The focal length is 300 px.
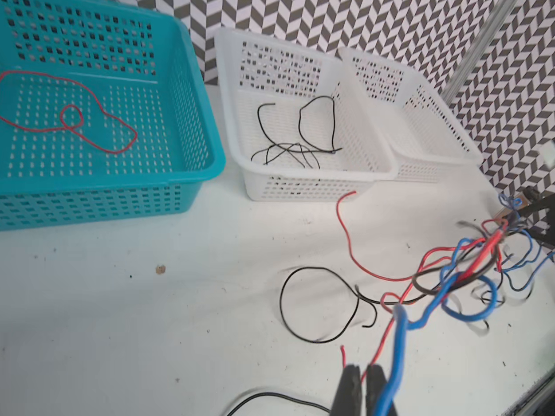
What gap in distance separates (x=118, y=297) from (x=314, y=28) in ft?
1.965

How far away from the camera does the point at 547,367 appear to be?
400 millimetres

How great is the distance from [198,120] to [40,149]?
7.82 inches

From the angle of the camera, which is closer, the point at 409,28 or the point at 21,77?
the point at 21,77

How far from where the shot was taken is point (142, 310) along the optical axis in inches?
15.11

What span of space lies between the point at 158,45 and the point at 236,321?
453mm

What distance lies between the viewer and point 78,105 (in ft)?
1.795

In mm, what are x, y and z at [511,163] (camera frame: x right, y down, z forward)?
(637, -118, 689)

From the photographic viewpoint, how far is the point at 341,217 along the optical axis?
523mm

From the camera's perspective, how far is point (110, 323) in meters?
0.370

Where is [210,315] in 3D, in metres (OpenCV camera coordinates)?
(-0.074, 0.123, 0.391)

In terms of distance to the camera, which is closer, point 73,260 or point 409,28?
point 73,260

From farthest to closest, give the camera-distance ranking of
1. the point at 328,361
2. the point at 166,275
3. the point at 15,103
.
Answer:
the point at 15,103
the point at 166,275
the point at 328,361

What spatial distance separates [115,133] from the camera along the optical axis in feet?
1.740

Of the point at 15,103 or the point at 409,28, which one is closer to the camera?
the point at 15,103

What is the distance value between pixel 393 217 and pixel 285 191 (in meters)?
0.220

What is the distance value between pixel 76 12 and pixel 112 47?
0.172ft

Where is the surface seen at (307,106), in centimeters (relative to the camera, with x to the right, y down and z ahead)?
(7.8, -21.8, 69.3)

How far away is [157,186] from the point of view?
0.395 metres

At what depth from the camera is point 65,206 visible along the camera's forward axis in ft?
1.287

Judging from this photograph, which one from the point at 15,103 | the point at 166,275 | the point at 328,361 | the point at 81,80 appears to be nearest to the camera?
the point at 328,361

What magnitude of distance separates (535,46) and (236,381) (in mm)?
918

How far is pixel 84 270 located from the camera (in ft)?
1.308
